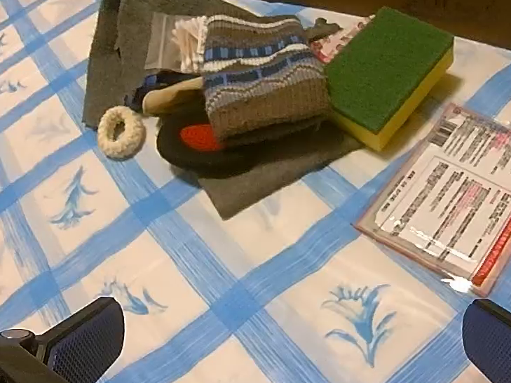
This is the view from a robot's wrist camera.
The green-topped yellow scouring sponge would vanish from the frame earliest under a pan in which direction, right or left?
Left.
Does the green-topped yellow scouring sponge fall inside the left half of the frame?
No.
